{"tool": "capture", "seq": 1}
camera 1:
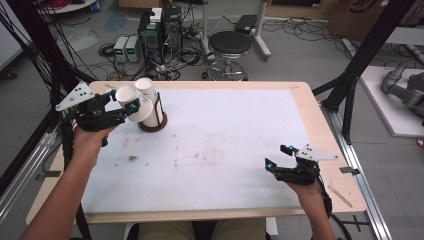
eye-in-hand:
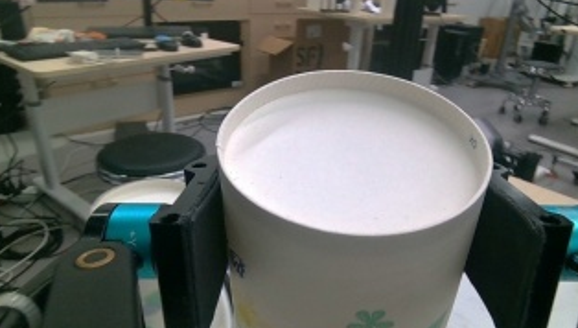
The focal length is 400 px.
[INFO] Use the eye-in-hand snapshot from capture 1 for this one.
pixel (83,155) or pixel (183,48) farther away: pixel (83,155)
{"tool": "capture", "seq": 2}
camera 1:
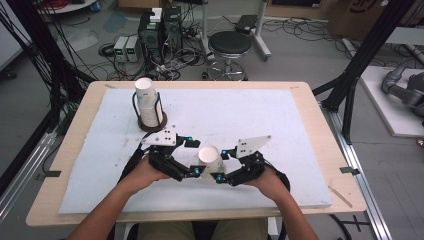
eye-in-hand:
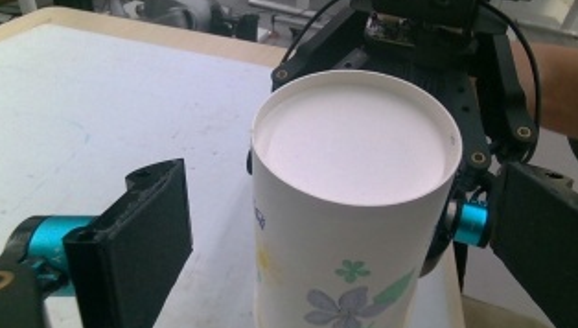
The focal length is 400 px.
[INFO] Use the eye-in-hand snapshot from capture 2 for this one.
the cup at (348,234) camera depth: 0.3 ft
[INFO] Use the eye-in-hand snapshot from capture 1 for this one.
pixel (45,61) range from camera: 4.3 ft
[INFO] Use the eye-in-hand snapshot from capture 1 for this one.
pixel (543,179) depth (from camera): 7.0 ft
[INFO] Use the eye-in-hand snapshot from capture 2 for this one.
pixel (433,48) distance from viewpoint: 0.6 ft
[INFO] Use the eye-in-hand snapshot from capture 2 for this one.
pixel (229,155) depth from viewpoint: 1.2 ft
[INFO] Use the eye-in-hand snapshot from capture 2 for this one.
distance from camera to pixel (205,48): 1.8 ft
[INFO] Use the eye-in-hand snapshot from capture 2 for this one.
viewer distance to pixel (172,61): 1.6 ft
